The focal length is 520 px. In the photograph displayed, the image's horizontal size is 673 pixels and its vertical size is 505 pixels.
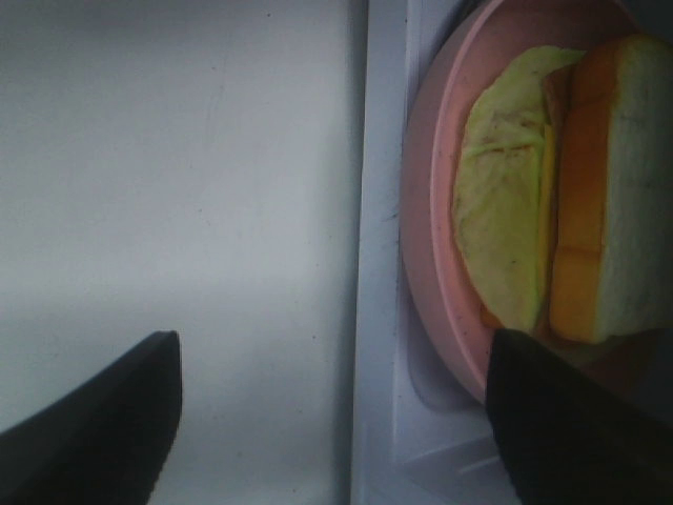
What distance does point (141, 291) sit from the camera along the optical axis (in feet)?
0.705

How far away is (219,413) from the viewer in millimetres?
236

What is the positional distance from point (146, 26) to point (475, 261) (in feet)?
0.549

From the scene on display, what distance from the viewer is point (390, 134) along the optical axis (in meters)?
0.228

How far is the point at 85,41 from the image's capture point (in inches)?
7.96

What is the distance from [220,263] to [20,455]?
6.48 inches

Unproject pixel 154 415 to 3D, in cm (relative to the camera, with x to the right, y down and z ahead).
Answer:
(-3.5, 3.5, 10.1)

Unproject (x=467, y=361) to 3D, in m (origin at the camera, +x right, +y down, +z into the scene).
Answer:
(0.050, 0.049, 0.201)

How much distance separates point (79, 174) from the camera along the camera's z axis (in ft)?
0.661

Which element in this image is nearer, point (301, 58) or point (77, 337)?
point (77, 337)

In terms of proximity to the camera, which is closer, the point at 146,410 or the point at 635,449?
the point at 635,449

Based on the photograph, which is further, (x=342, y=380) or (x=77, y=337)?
(x=342, y=380)

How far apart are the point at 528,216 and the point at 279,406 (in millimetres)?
146

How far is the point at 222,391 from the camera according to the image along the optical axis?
236mm

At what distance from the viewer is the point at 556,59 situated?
0.247 meters

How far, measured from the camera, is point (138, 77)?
0.213 m

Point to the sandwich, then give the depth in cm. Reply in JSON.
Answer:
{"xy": [547, 210], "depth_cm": 23.6}

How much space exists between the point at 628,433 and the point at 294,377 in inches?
7.69
